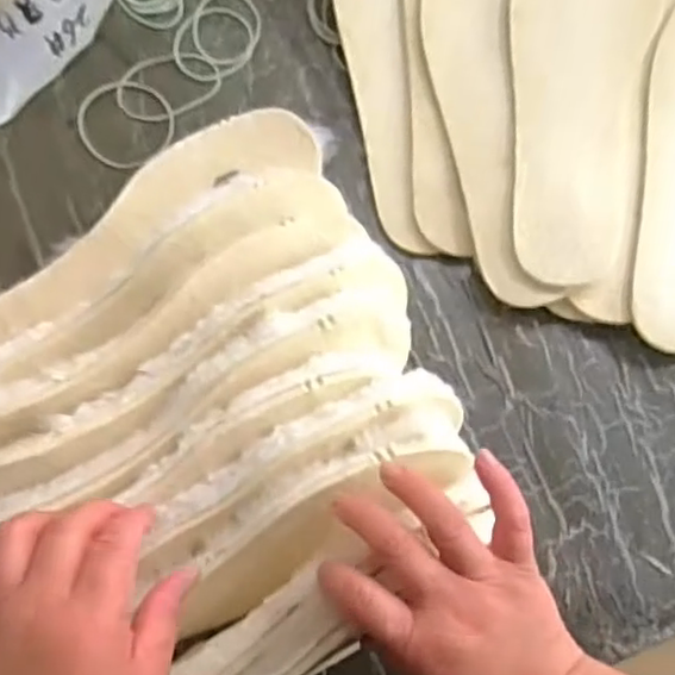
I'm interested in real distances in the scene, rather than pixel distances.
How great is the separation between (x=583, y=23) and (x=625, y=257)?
14.9cm

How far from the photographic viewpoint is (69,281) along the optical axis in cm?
49.8

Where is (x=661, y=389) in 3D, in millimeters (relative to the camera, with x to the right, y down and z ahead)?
(206, 34, 490)

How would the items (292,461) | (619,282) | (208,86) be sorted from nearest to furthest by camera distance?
(292,461)
(619,282)
(208,86)

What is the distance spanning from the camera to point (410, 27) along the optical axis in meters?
0.53

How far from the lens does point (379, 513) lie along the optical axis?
1.198 ft

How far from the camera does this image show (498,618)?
1.135ft

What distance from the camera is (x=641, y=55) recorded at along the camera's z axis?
0.52 m

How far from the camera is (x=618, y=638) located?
45.2 centimetres

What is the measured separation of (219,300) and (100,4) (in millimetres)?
246

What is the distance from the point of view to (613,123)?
0.51 m

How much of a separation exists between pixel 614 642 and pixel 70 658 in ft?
1.02

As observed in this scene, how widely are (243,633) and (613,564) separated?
0.23 metres

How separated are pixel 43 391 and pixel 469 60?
12.79 inches

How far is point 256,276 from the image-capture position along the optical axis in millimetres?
454

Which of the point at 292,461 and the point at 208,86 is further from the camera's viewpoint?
the point at 208,86

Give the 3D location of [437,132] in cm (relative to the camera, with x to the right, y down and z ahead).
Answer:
(6.5, -12.5, 51.7)

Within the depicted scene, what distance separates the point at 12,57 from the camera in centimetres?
56.4

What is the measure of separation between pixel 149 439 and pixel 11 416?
75 millimetres

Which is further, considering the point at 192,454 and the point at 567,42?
the point at 567,42

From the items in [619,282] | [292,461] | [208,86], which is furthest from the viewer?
[208,86]

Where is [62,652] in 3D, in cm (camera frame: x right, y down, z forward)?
(-11.6, 13.5, 33.2)
